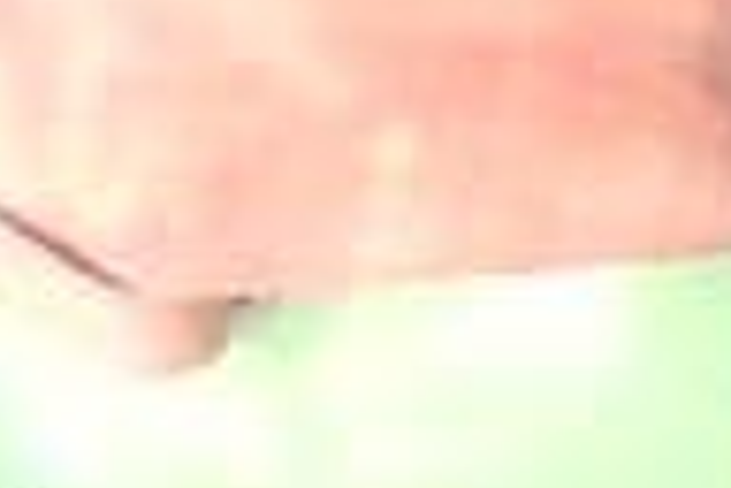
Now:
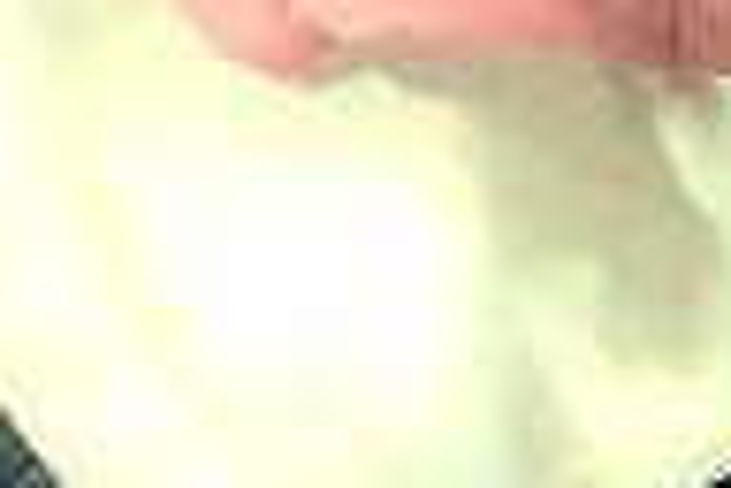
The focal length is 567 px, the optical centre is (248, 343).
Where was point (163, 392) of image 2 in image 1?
out of view
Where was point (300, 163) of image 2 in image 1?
out of view
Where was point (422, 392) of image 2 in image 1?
out of view
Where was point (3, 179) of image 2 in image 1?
out of view
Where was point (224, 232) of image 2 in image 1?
out of view
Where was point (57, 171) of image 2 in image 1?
out of view
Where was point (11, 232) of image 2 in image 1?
out of view
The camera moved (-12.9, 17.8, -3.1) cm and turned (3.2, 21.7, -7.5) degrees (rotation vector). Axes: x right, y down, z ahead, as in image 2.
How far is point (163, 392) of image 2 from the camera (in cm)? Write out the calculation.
Same point in image 1: out of view, so can't triangulate
Depth by eye ≈ 30.7 cm
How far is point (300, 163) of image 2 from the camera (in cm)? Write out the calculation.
Same point in image 1: out of view, so can't triangulate
Depth by eye ≈ 23.1 cm
